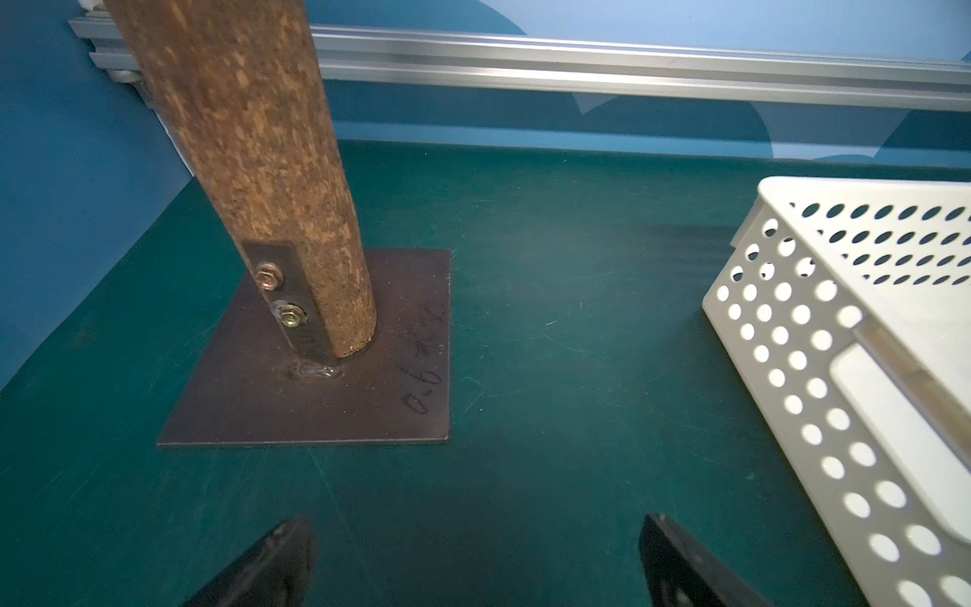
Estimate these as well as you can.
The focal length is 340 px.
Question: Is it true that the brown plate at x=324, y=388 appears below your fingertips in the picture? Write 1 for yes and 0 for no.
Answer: 0

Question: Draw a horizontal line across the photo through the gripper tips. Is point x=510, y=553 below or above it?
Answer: below

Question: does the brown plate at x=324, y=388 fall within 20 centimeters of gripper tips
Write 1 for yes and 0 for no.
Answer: 1

